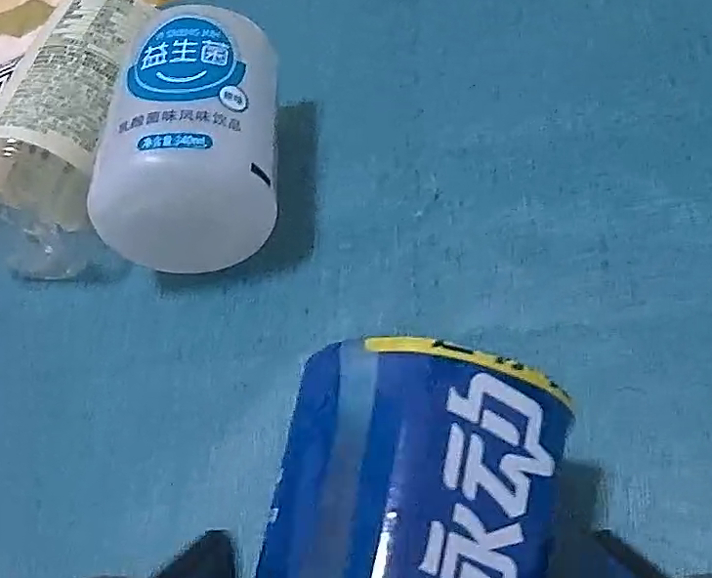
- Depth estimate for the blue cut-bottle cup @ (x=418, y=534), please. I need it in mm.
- roughly 112 mm
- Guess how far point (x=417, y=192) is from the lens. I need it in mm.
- roughly 242 mm
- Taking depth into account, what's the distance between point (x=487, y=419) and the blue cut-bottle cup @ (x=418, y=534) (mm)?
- roughly 24 mm
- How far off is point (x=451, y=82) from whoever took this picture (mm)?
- roughly 264 mm
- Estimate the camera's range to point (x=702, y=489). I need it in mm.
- roughly 168 mm
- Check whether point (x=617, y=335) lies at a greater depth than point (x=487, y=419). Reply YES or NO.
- YES
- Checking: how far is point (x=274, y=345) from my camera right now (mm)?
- roughly 228 mm
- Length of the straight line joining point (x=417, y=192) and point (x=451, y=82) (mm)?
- roughly 52 mm
